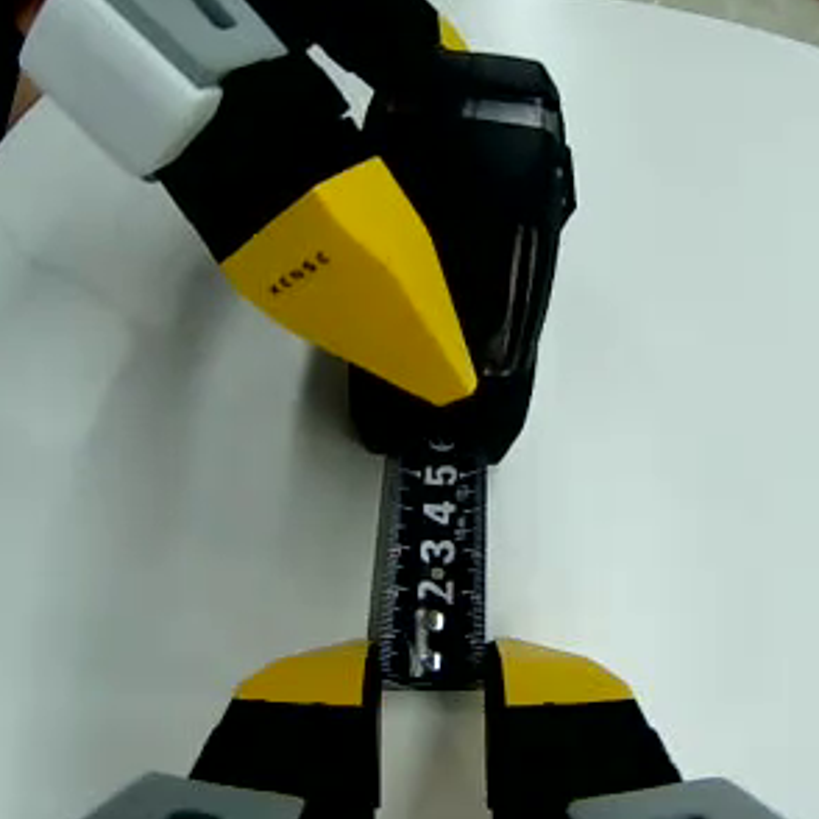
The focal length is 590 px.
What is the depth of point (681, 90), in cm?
28.6
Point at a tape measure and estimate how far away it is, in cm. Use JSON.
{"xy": [427, 603], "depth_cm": 11.7}
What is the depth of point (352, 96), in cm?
26.8
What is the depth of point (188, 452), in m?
0.155
